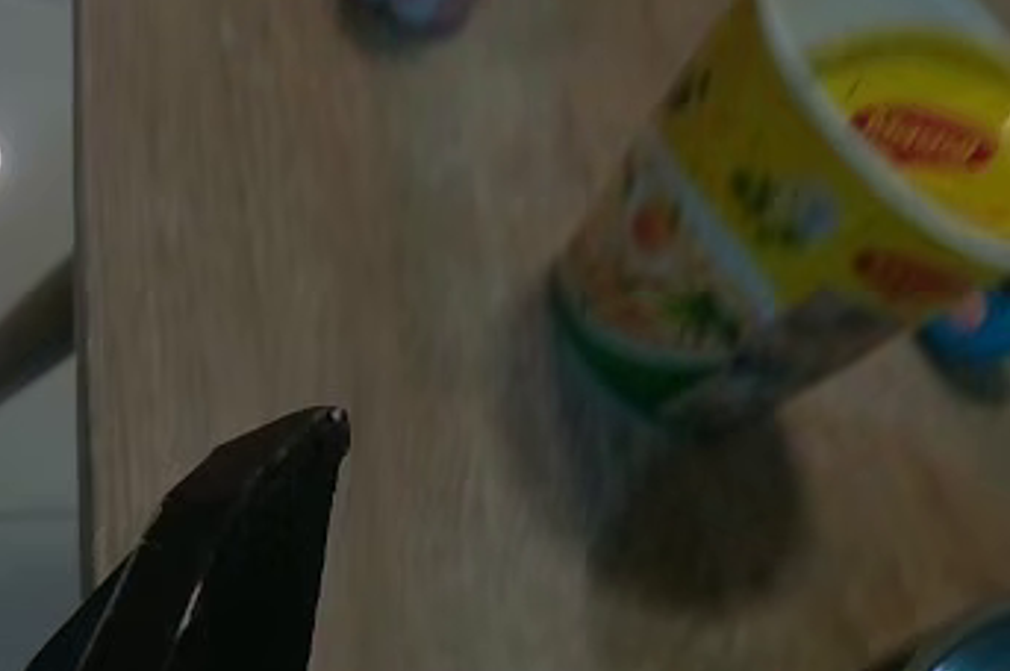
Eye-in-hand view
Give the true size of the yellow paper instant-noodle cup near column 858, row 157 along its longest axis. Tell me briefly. About 11.1 cm, I think.
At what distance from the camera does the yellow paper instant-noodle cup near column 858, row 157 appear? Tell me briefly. The depth is 20.2 cm.
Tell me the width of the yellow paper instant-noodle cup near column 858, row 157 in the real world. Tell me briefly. Somewhere near 7.0 cm.
